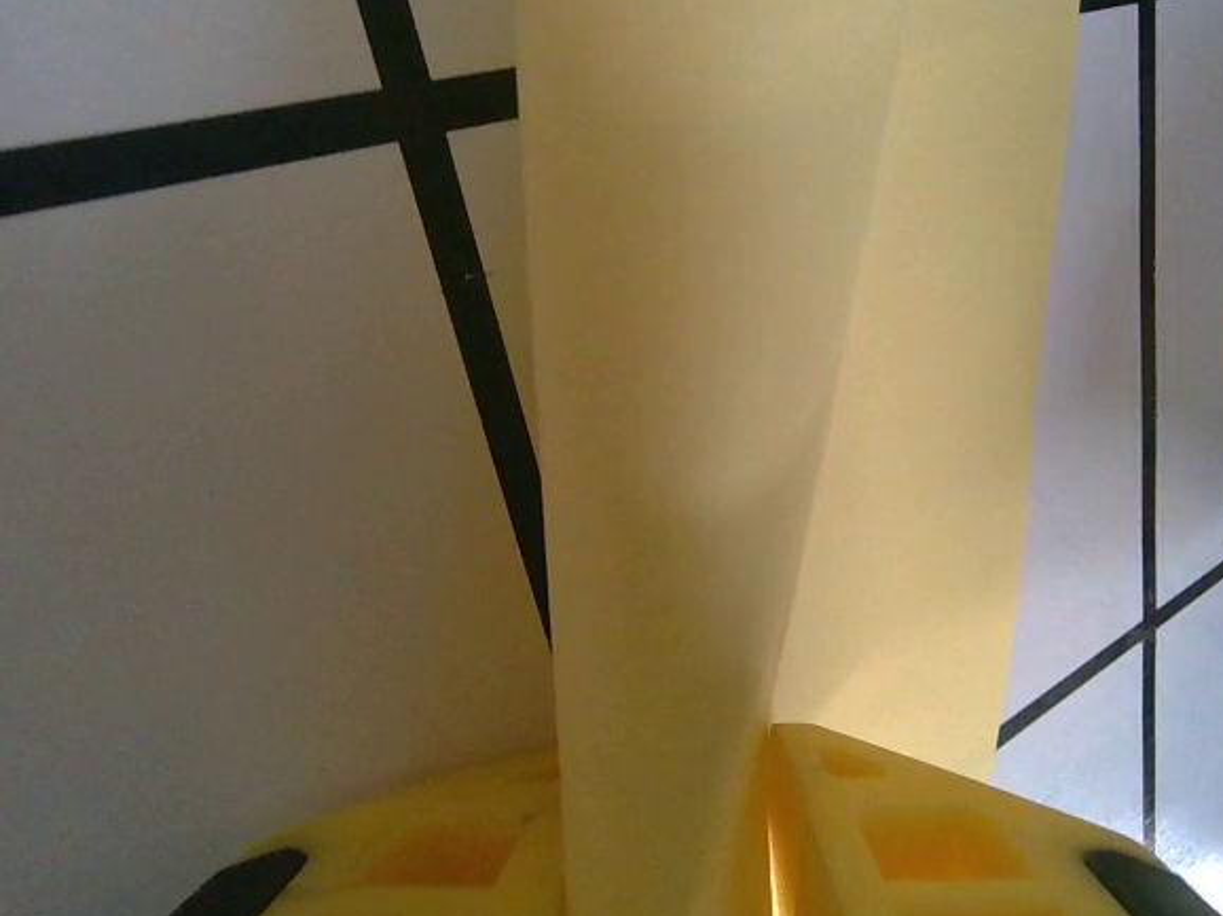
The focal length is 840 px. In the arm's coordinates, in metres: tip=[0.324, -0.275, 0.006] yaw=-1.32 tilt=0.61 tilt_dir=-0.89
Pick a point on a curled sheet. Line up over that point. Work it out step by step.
Curled sheet: pixel (722, 98)
Going straight down, the gripper lands at: (685, 762)
Offset right in the picture ≈ -0.001 m
Offset up in the picture ≈ 0.068 m
Picture right, in the arm's axes = (cos(yaw), sin(yaw)) = (cos(-1.32), sin(-1.32)) = (0.248, -0.969)
Picture up, in the arm's axes = (-sin(yaw), cos(yaw)) = (0.969, 0.248)
Move = offset right × picture right + offset up × picture up = -0.001 × (0.248, -0.969) + 0.068 × (0.969, 0.248) = (0.066, 0.018) m
Goal = tip + move = (0.324, -0.275) + (0.066, 0.018) = (0.390, -0.257) m
Length of the move = √(0.066² + 0.018²) = 0.068 m
Lined up already (within 0.02 m)? 0.068 ≥ 0.02, so no
